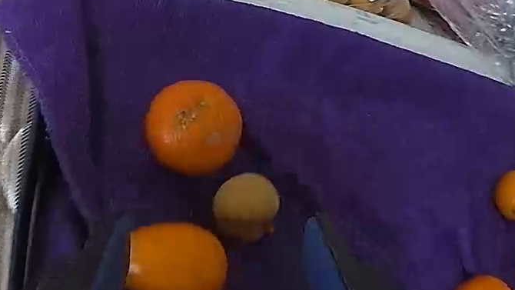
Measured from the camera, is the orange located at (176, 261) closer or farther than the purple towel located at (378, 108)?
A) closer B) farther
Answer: A
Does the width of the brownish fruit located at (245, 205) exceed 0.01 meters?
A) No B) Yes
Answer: B
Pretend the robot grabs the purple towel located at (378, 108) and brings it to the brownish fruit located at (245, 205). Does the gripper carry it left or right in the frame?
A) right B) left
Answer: B
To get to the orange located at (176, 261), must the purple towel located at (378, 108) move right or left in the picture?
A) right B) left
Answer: B
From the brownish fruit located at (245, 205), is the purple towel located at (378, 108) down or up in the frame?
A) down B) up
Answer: B
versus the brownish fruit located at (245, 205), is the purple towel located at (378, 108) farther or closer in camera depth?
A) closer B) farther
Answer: B
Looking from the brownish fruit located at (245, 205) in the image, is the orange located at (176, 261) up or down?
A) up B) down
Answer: B
